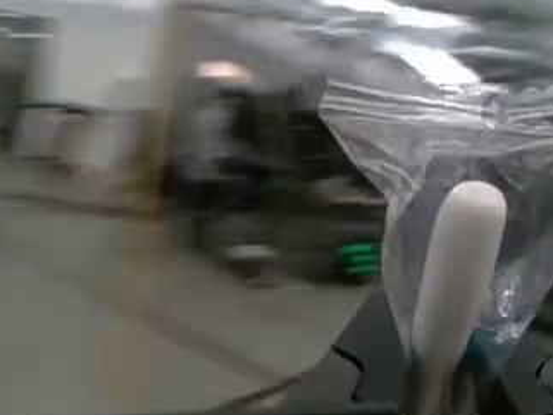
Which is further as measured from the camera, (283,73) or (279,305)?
(283,73)

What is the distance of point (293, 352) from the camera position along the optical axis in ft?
10.782

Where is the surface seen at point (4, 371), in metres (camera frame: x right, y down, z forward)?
(-1.116, 0.684, 2.552)

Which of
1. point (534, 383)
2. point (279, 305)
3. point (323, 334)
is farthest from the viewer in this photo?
point (279, 305)

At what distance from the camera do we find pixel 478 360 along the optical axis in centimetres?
7.2

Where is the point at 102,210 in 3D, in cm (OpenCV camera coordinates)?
(-140.8, 2.8, 494.3)

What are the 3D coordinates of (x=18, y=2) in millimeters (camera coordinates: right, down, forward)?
(-2069, -1675, 4953)

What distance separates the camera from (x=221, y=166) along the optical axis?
4754 mm

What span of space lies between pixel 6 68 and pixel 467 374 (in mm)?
5482

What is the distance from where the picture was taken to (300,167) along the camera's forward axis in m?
4.666

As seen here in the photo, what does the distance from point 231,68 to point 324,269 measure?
72.49 inches

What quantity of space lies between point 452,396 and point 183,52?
195.99 inches

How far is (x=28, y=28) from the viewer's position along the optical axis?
4.960m

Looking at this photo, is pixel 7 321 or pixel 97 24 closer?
pixel 7 321

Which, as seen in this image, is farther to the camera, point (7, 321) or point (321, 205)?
point (321, 205)

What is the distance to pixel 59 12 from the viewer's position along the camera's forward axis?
4.951 metres

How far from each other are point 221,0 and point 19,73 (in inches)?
68.73

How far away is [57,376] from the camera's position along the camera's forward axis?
258.5 cm

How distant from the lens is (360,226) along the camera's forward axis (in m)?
4.645

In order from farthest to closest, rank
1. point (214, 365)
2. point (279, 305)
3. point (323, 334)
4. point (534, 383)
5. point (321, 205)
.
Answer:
point (321, 205) > point (279, 305) > point (323, 334) > point (214, 365) > point (534, 383)

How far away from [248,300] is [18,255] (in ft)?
5.159

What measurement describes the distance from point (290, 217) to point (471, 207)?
461.9 centimetres

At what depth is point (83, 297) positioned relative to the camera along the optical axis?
141.57 inches
